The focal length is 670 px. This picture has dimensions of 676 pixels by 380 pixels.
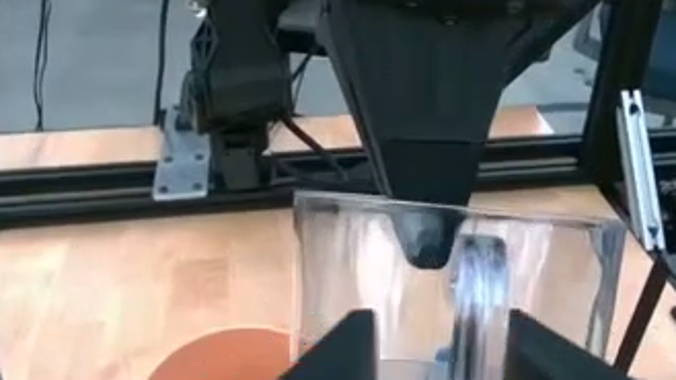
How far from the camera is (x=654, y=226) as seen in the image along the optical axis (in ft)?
2.004

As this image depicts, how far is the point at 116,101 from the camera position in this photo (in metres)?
2.702

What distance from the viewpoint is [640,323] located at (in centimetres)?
33.5

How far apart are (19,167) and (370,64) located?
2.071ft

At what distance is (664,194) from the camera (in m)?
0.727

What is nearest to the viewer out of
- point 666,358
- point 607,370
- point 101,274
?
point 607,370

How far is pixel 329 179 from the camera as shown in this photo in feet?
2.198

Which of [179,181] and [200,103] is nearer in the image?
[200,103]

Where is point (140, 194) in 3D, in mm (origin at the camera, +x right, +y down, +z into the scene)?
(-189, 5, 653)

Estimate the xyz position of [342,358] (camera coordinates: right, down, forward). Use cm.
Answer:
(0.1, 2.1, 8.3)

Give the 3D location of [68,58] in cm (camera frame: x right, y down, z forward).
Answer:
(-119.0, -57.9, 305.6)

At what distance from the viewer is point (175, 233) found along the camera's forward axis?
24.81 inches

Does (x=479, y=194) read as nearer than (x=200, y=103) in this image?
No

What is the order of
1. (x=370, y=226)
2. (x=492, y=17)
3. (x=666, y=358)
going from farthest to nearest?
(x=666, y=358) > (x=492, y=17) > (x=370, y=226)

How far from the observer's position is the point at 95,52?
10.239ft

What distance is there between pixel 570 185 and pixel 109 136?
0.510 meters

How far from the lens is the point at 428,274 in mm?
132

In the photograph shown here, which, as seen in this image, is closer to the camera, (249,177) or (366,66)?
(366,66)

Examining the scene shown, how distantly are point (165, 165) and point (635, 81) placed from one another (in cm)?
46.6

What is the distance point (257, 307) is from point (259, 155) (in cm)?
17.2

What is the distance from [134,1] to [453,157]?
3.813m

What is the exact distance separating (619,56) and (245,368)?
0.492 metres

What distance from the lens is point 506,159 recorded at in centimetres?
71.9
